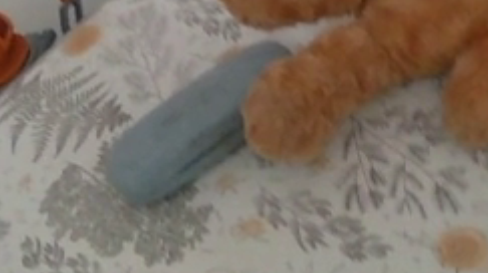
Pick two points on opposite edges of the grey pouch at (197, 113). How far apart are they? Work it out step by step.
Physical size ~ 6.2 cm
Endpoints: (179, 89), (227, 155)
Size in pixels = sqrt((227 - 179)**2 + (155 - 89)**2) = 82 px
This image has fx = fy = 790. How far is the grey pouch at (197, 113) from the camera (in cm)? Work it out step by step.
Depth = focal length * physical size / size in pixels = 790 * 6.2 / 82 = 59.7 cm
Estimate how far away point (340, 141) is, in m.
0.551
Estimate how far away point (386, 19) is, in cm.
53.3
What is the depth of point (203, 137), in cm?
55.6
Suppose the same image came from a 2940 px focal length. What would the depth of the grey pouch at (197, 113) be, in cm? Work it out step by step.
Depth = focal length * physical size / size in pixels = 2940 * 6.2 / 82 = 222.3 cm
